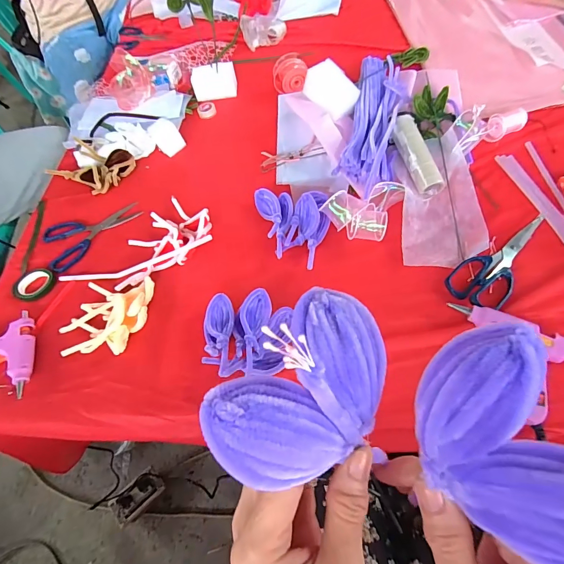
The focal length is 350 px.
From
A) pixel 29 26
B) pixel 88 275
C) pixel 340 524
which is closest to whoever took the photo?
pixel 340 524

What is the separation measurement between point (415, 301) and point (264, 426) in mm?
357

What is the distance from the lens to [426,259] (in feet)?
1.541

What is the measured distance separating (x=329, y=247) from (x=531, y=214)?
28.1 centimetres

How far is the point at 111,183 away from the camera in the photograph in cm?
65.7

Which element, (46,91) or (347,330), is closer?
(347,330)

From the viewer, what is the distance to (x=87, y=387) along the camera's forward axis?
47.4 centimetres

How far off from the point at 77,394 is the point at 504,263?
1.927ft

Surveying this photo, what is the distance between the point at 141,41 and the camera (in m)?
0.938

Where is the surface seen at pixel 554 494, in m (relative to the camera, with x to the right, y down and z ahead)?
(0.084, 0.065, 0.108)

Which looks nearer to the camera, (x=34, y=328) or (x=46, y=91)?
(x=34, y=328)

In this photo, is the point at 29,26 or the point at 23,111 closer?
the point at 29,26

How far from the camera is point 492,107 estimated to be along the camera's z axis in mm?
624

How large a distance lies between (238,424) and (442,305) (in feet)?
1.217

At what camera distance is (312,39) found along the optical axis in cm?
78.1

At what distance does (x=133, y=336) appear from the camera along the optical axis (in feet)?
1.593

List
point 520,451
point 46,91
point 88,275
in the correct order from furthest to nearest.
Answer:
point 46,91 → point 88,275 → point 520,451

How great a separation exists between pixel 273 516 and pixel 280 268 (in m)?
0.358

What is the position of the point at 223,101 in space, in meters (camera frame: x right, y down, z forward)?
(-0.120, -0.374, 0.727)

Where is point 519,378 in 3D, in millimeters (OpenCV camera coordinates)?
(86, 35, 127)

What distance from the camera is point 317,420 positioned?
142 millimetres

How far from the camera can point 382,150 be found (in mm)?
524

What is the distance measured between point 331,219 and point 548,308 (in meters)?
0.288
